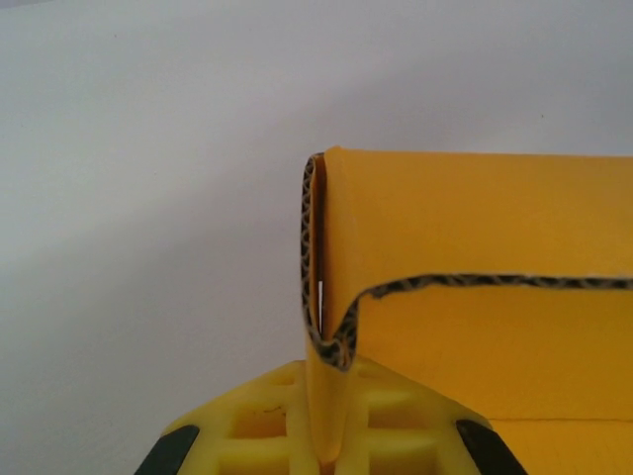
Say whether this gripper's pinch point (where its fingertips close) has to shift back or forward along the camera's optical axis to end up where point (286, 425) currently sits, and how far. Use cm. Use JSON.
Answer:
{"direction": "back", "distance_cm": 2.6}

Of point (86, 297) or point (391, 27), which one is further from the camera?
point (391, 27)

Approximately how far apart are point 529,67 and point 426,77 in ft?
0.333

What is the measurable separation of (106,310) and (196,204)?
0.065m

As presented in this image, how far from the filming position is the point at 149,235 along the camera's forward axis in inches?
7.03

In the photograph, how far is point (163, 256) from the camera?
172 millimetres

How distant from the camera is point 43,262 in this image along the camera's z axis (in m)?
0.164

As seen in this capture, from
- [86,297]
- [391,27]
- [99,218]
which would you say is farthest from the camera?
[391,27]

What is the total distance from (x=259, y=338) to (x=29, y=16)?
0.331 m

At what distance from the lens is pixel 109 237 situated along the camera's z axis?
0.175 m

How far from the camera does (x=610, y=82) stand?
32.1 centimetres

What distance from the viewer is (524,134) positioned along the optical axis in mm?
260

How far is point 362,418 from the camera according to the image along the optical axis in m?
0.067

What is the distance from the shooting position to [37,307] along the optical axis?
0.495ft

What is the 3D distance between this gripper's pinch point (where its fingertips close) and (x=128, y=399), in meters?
0.080

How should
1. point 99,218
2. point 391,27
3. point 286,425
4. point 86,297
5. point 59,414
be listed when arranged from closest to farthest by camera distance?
1. point 286,425
2. point 59,414
3. point 86,297
4. point 99,218
5. point 391,27

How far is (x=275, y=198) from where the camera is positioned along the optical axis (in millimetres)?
200

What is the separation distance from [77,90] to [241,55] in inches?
4.57

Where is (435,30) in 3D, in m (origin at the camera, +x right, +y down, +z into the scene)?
(0.114, -0.192, 0.357)

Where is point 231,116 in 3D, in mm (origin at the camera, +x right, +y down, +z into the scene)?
(-51, -76, 243)

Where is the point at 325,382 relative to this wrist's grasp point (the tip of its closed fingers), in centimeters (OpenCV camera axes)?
(0.0, -0.9, -2.4)

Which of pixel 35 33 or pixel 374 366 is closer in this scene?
pixel 374 366

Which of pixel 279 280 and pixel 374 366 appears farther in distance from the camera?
pixel 279 280

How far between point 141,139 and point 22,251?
8.7 cm

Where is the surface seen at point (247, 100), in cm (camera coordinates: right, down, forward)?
(-4.3, -9.1, 25.6)

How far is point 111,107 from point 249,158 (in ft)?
0.320

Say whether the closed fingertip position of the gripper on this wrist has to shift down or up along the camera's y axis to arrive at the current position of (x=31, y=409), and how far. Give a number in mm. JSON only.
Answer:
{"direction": "down", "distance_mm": 23}
